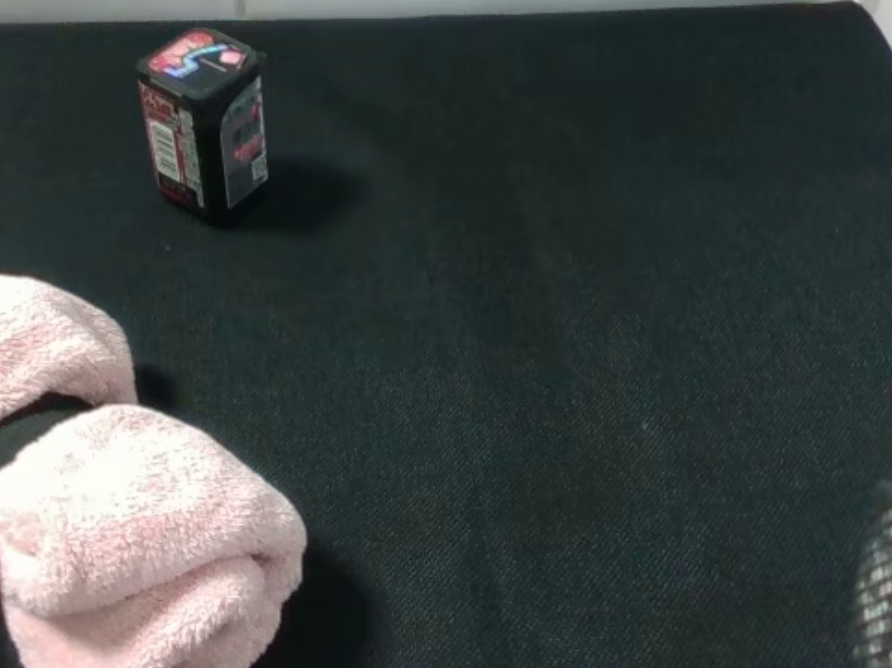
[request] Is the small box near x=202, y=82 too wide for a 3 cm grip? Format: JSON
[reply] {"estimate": true}
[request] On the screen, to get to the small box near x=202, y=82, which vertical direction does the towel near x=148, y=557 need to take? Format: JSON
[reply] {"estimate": "up"}
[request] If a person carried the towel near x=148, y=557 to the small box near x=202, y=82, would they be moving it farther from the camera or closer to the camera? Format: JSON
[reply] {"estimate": "farther"}
